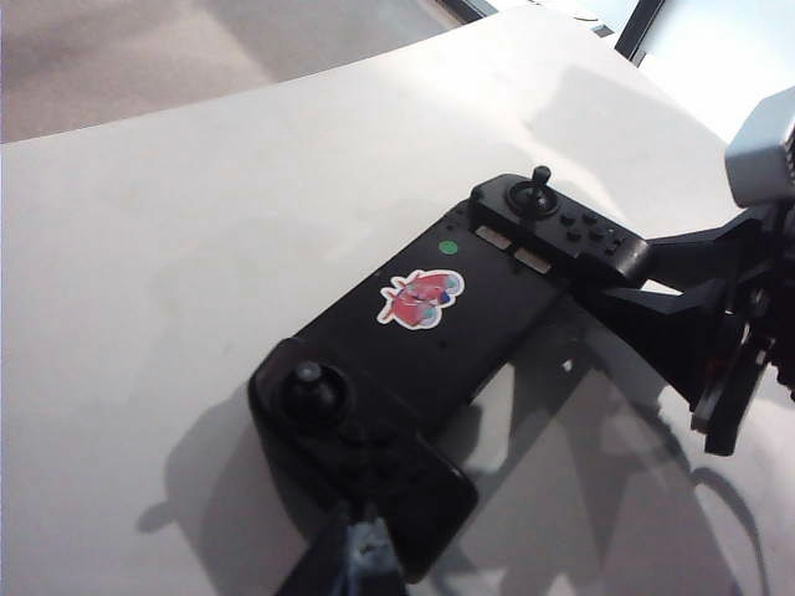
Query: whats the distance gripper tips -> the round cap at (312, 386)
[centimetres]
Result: The fingertips are 13.3 cm from the round cap at (312, 386).
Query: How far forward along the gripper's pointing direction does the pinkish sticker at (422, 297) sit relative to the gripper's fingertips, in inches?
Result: Close to 7.2 in.
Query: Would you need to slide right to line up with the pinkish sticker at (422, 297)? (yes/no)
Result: yes
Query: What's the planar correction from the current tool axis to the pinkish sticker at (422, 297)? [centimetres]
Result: To line the gripper up with the pinkish sticker at (422, 297) in its own frame, it should move 1.5 cm right and 5.7 cm down.
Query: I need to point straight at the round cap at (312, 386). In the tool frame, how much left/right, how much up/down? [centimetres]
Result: The in-plane displacement from the gripper axis to the round cap at (312, 386) amounts to 3.0 cm left and 6.0 cm down.
